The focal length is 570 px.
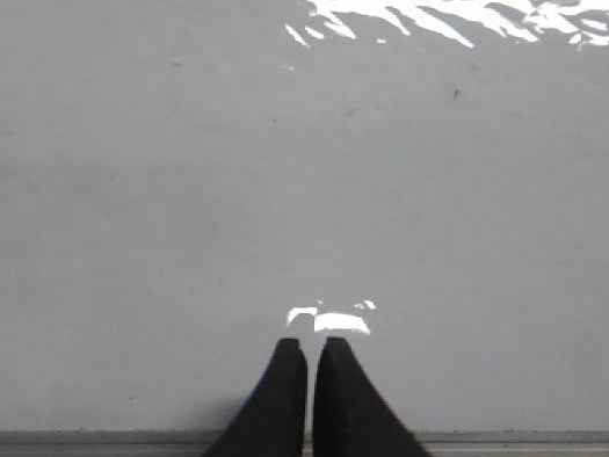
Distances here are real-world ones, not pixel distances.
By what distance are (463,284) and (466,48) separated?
6.9cm

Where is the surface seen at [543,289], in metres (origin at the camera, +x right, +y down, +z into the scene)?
(0.068, 0.017, 0.163)

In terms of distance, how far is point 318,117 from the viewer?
0.16 metres

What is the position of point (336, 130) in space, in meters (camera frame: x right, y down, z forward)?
(0.009, -0.028, 0.162)

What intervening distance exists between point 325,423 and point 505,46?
12.5cm

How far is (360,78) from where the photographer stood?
16.3 centimetres

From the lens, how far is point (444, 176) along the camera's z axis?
16.3 centimetres

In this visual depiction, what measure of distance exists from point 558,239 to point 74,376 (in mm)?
139

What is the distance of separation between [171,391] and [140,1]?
10.7 cm

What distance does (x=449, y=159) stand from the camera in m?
0.16

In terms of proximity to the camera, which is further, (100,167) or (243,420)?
(100,167)

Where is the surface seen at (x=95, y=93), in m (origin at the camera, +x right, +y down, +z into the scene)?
(-0.057, -0.037, 0.158)

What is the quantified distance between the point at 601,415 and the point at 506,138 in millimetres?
83

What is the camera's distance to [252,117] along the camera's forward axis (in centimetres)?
16.0

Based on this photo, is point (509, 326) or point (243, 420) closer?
point (243, 420)

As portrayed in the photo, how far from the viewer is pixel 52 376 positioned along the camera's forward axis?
15.4cm

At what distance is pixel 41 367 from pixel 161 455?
3.9 cm

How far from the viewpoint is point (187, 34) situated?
0.16 m

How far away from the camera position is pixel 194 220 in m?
0.16

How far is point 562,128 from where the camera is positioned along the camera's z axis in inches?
6.54
